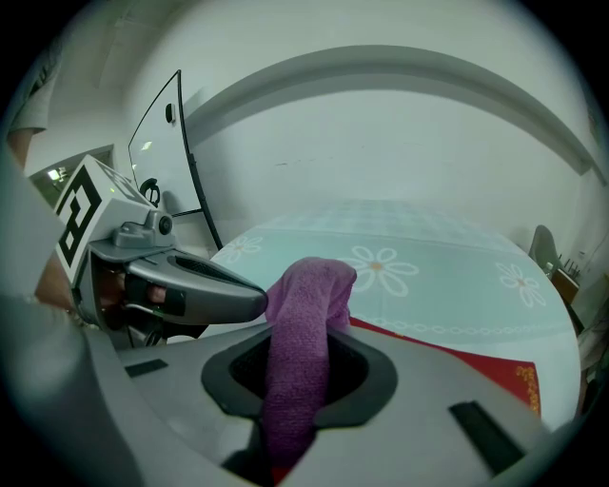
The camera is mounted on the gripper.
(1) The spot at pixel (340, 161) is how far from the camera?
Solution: Approximately 25.4in.
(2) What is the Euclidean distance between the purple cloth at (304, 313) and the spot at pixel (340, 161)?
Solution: I get 29.7in.
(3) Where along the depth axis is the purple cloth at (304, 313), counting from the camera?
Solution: Estimated at 3.0in.
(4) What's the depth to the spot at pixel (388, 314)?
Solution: 6.5in from the camera.
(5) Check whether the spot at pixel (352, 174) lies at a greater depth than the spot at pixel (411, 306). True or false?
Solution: true
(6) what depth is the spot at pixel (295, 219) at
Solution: It's 21.8in away.
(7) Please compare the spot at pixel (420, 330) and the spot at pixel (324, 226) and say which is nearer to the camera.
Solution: Looks like the spot at pixel (420, 330).
